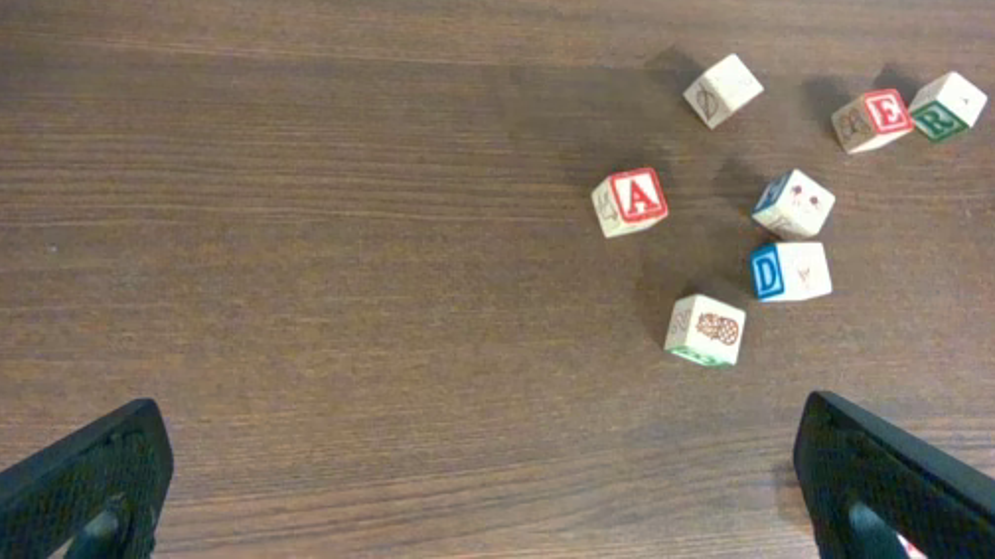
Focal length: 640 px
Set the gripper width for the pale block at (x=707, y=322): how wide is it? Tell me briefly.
Something like 3.8cm.

